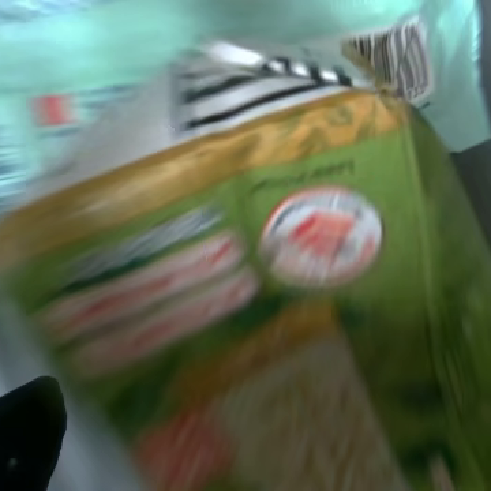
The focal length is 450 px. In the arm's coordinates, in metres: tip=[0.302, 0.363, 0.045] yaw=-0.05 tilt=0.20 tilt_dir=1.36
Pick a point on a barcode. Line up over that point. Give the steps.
Barcode: pixel (392, 49)
Where the gripper would land: (283, 351)
Error right in the picture ≈ 0.018 m
Error up in the picture ≈ 0.071 m
Picture right, in the arm's axes = (cos(yaw), sin(yaw)) = (cos(-0.05), sin(-0.05)) = (0.999, -0.050)
Picture up, in the arm's axes = (-sin(yaw), cos(yaw)) = (0.050, 0.999)
Move = error right · picture right + error up · picture up = 0.018 · (0.999, -0.050) + 0.071 · (0.050, 0.999) = (0.022, 0.070) m
Target = tip + move = (0.302, 0.363) + (0.022, 0.070) = (0.324, 0.433) m
Distance to move = √(0.022² + 0.070²) = 0.073 m
Lined up already (within 0.02 m)? 0.073 ≥ 0.02, so no
